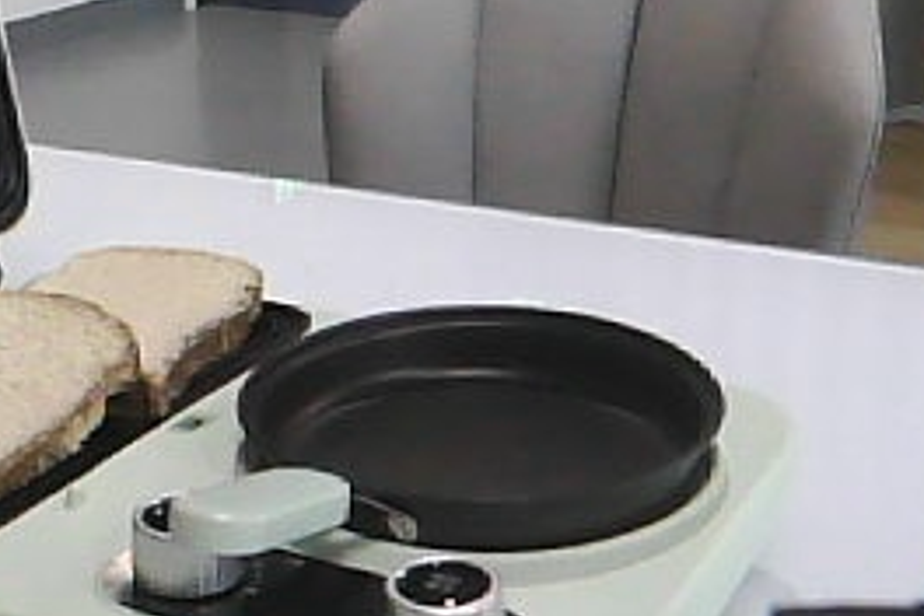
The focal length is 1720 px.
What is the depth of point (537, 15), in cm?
149.6
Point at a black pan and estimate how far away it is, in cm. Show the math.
Position in the image: (512, 425)
Edge pixels: (246, 428), (715, 428)
Span in the image = 715 - 246 = 469 px
Actual span ~ 15.6 cm
Distance from the camera = focal length * actual span / span in the image = 1720 * 15.6 / 469 = 57.2 cm
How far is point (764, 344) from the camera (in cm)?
82.7
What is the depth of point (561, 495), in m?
0.516
